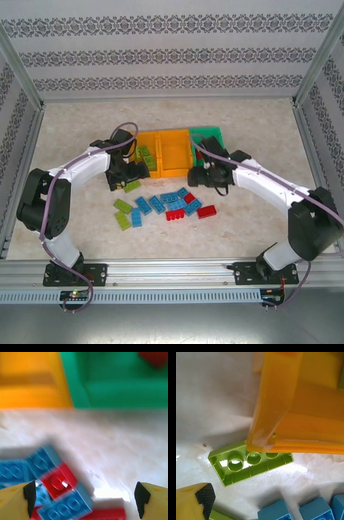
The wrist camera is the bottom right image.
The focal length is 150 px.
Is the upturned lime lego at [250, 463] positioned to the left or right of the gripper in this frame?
It's left for the upturned lime lego at [250, 463].
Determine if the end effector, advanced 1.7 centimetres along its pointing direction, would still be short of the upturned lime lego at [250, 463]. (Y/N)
Y
